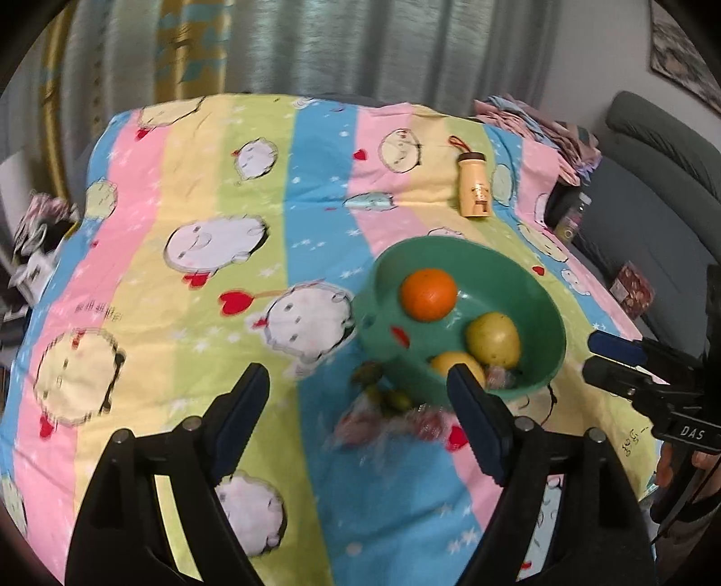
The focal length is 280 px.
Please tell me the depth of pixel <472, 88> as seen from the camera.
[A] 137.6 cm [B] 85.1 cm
B
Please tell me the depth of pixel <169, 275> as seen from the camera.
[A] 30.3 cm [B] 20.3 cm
A
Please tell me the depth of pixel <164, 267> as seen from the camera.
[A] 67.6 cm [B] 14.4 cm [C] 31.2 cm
C
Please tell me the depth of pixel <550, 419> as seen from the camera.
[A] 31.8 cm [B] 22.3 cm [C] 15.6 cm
B
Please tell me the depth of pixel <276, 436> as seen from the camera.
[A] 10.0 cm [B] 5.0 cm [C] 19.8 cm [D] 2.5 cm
C
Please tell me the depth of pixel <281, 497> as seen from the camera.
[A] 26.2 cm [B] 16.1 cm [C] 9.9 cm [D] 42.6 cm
B
